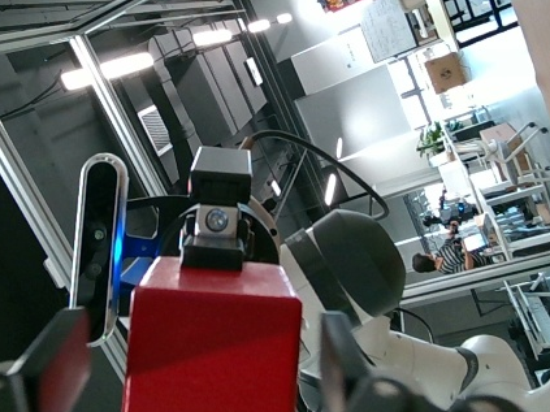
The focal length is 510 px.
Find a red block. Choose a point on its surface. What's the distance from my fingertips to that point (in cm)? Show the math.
Where the fingertips would meet: at (206, 330), depth ≈ 16.4 cm
Red block: at (215, 334), depth ≈ 13.5 cm
Forward = object depth - fingertip depth = 13.5 - 16.4 = -2.9 cm
Right of the fingertips ≈ 0.4 cm
Down from the fingertips ≈ -0.9 cm
Total distance = √(forward² + right² + down²) = √((-2.9)² + 0.4² + (-0.9)²) = 3.1 cm
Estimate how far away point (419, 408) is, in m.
0.107
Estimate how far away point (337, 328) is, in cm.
13.8
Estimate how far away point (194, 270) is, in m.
0.153
